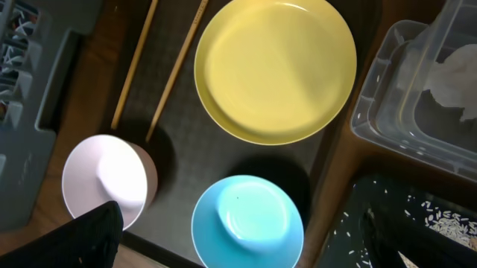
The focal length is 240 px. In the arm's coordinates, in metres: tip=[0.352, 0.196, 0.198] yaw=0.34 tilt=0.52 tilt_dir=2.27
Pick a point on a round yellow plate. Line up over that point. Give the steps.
Round yellow plate: at (276, 66)
Spot straight below the gripper: (270, 170)
Offset right in the image ~ 0.008 m
Offset up in the image ~ 0.128 m
Image right, in the arm's axes = (cos(yaw), sin(yaw)) = (cos(0.34), sin(0.34)) = (0.943, 0.333)
Image up, in the arm's axes = (-sin(yaw), cos(yaw)) = (-0.333, 0.943)
Move = offset right * image right + offset up * image up = 0.008 * (0.943, 0.333) + 0.128 * (-0.333, 0.943) = (-0.035, 0.123) m
New position = tip + move = (0.352, 0.196) + (-0.035, 0.123) = (0.317, 0.319) m
Length of the move = sqrt((-0.035)**2 + 0.123**2) = 0.128 m
Already lined up (within 0.02 m)? 0.128 >= 0.02, so no
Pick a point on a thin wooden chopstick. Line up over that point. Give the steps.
Thin wooden chopstick: at (188, 41)
Spot straight below the gripper: (270, 170)
Offset right in the image ~ -0.107 m
Offset up in the image ~ 0.168 m
Image right, in the arm's axes = (cos(yaw), sin(yaw)) = (cos(0.34), sin(0.34)) = (0.943, 0.333)
Image up, in the arm's axes = (-sin(yaw), cos(yaw)) = (-0.333, 0.943)
Move = offset right * image right + offset up * image up = -0.107 * (0.943, 0.333) + 0.168 * (-0.333, 0.943) = (-0.157, 0.123) m
New position = tip + move = (0.352, 0.196) + (-0.157, 0.123) = (0.195, 0.319) m
Length of the move = sqrt((-0.157)**2 + 0.123**2) = 0.199 m
Already lined up (within 0.02 m)? 0.199 >= 0.02, so no
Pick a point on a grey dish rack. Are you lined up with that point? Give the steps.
Grey dish rack: at (43, 24)
Spot straight below the gripper: (270, 170)
Offset right in the image ~ -0.268 m
Offset up in the image ~ 0.174 m
Image right, in the arm's axes = (cos(yaw), sin(yaw)) = (cos(0.34), sin(0.34)) = (0.943, 0.333)
Image up, in the arm's axes = (-sin(yaw), cos(yaw)) = (-0.333, 0.943)
Move = offset right * image right + offset up * image up = -0.268 * (0.943, 0.333) + 0.174 * (-0.333, 0.943) = (-0.311, 0.075) m
New position = tip + move = (0.352, 0.196) + (-0.311, 0.075) = (0.041, 0.271) m
Length of the move = sqrt((-0.311)**2 + 0.075**2) = 0.320 m
Lined up (within 0.02 m)? 0.320 >= 0.02, so no
